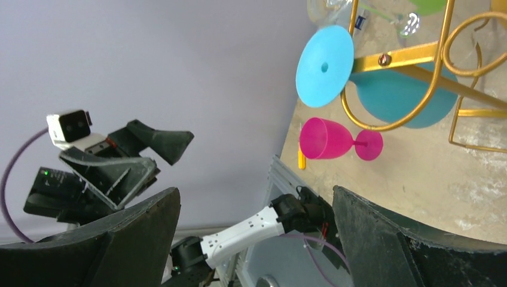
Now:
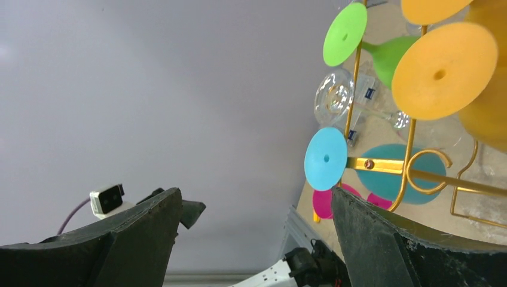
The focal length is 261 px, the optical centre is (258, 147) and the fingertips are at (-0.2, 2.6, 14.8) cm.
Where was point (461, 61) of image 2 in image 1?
out of view
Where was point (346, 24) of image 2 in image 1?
out of view
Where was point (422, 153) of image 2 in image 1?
[468, 23]
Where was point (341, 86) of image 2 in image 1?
out of view
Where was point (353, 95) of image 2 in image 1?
out of view
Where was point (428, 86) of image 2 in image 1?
out of view
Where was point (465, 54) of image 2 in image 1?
out of view
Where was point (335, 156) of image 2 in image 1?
[336, 63]
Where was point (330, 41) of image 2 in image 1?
out of view
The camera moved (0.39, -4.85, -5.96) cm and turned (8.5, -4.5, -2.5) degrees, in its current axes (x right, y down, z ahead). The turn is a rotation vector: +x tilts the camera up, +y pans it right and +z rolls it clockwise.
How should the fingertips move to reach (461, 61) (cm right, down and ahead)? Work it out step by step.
Match in image 1: out of view, so can't triangulate
Estimated depth ≈ 18.6 cm
Right of the camera ≈ 14.7 cm
Down from the camera ≈ -6.2 cm
Offset = (right, down, depth) - fingertips = (14.7, -6.2, 18.6) - (-0.2, 2.6, 14.8) = (14.9, -8.8, 3.8) cm
Is that point where the fingertips would close? no
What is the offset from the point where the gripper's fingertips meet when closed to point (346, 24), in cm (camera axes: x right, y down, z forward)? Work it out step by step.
Match in image 1: out of view, so can't triangulate
Estimated depth ≈ 31.3 cm
Right of the camera ≈ 10.7 cm
Down from the camera ≈ -14.8 cm
Offset = (right, down, depth) - fingertips = (10.7, -14.8, 31.3) - (-0.2, 2.6, 14.8) = (10.9, -17.4, 16.5) cm
Is that point where the fingertips would close? no
